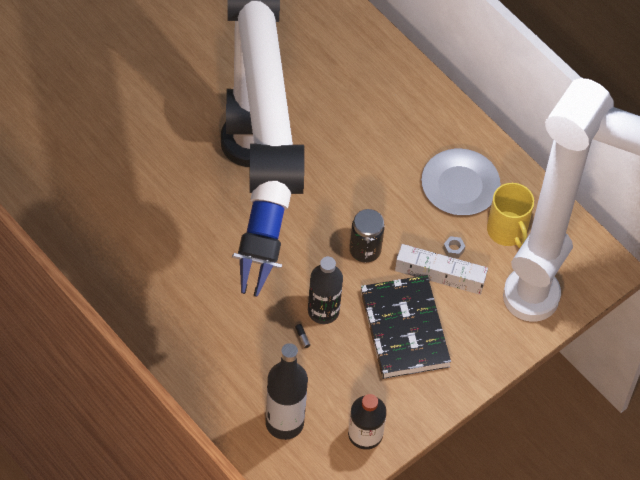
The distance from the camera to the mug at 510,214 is 4.5 metres.
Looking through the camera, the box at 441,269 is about 4.3 metres away.
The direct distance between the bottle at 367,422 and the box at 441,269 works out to 0.4 metres.
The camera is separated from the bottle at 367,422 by 4.1 metres.
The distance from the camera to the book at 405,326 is 4.3 metres.
